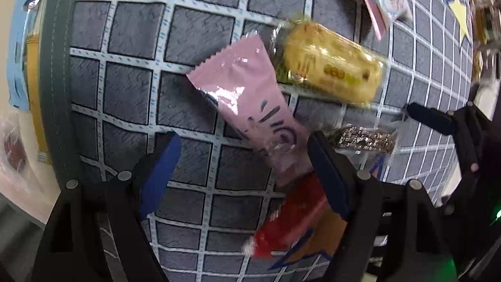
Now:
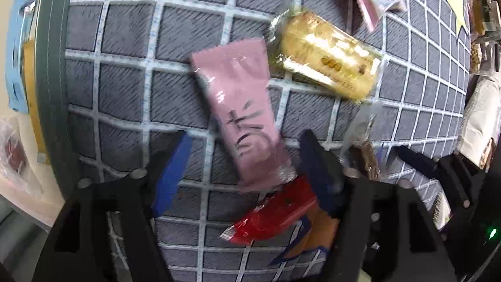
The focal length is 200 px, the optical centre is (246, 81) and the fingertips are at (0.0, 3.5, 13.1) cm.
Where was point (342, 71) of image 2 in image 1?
[345, 79]
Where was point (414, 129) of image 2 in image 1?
[417, 136]
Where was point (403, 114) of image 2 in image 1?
[406, 121]
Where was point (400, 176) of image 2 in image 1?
[406, 180]
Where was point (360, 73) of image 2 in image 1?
[364, 81]
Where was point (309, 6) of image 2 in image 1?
[318, 13]
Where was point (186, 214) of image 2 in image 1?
[189, 219]
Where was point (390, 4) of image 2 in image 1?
[397, 12]
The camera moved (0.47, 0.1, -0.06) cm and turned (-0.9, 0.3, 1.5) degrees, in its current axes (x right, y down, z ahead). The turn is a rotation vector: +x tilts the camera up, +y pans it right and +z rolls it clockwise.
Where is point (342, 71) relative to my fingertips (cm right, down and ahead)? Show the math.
Match in image 1: (345, 79)
Lens distortion: small
Corrected for the turn = (345, 79) rotated by (0.9, -0.3, -1.5) degrees = (344, 73)
Shift in x = 344 − 342 = 2 px, too small to triangulate
Estimated depth ≈ 12.4 cm
Right of the camera ≈ 6.5 cm
Down from the camera ≈ -0.6 cm
From the fingertips = (right, down, depth) − fingertips = (6.5, -0.6, 12.4) − (0.0, 3.5, 13.1) = (6.5, -4.1, -0.7) cm
Would the fingertips close on that exact spot? no
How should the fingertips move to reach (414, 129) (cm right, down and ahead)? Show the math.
Match in image 1: (417, 136)
Lens distortion: too large to triangulate
Estimated depth ≈ 15.4 cm
Right of the camera ≈ 18.1 cm
Down from the camera ≈ 5.1 cm
From the fingertips = (right, down, depth) − fingertips = (18.1, 5.1, 15.4) − (0.0, 3.5, 13.1) = (18.1, 1.6, 2.3) cm
Would the fingertips close on that exact spot? no
